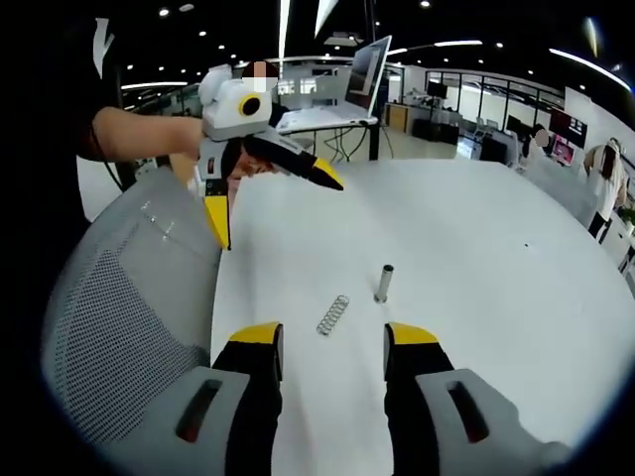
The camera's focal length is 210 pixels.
Camera-to-bare pin at [384, 283] range? No need to be exact.

219 mm

Length of the straight line joining the loose spring at [333, 315] and the bare pin at [384, 283]? No need to be exact.

69 mm

Can you see whether the surface at [340, 205] or the surface at [258, 307] is farther from the camera?

The surface at [340, 205]

Give me the depth of the loose spring at [333, 315]. No need to be exact.

229 mm

What's the distance from my viewpoint to the surface at [371, 95]? No need to be exact.

441 mm

How far do you reckon the surface at [471, 239] is from the surface at [340, 205]? No need to be exact.

269 mm

Depth-wise, how much farther is the surface at [428, 144] than the surface at [471, 239]? No need to be exact.

3622 mm

the surface at [461, 234] further than 830 mm from cam
Yes or no?

No

